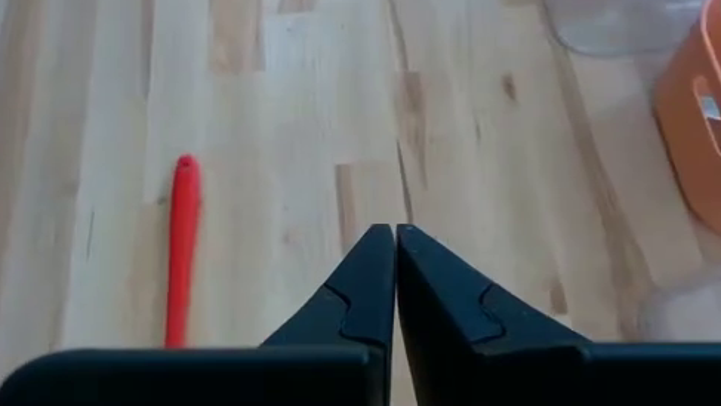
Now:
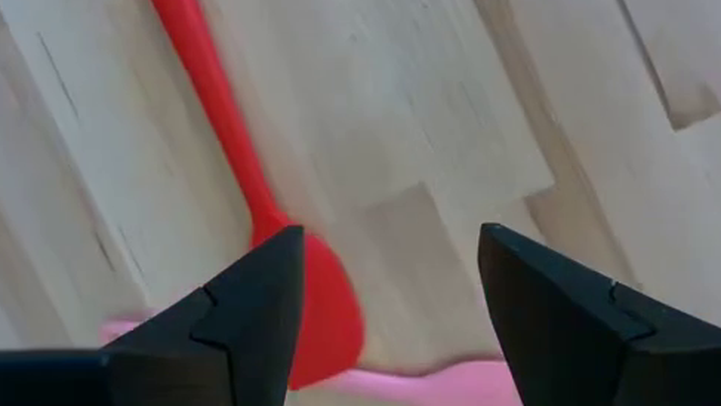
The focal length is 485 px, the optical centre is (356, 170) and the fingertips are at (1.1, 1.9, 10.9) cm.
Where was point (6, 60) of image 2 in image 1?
[62, 215]
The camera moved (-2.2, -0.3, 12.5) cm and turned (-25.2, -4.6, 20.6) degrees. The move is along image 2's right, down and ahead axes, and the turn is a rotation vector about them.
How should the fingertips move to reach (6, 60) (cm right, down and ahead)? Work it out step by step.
Match in image 1: (62, 215)
Lens distortion: small
With the camera's turn undone = (62, 215) rotated by (25.2, 4.6, -20.6) degrees = (105, 97)
Disparity in x = 105 - 6 = 99 px
Pixels from centre = 105 - 356 = -251 px
Depth = (focal length * move right - pixels from centre * move ahead) / disparity = (485 * (-2.2) - (-251) * 12.5) / 99 = (-1067 - (-3137.5)) / 99 = 2070.5 / 99 = 20.9 cm
Right of the camera ≈ -15.3 cm
Down from the camera ≈ -4.8 cm
Offset = (right, down, depth) - fingertips = (-15.3, -4.8, 20.9) - (1.1, 1.9, 10.9) = (-16.4, -6.7, 10.0) cm
Between the fingers? no
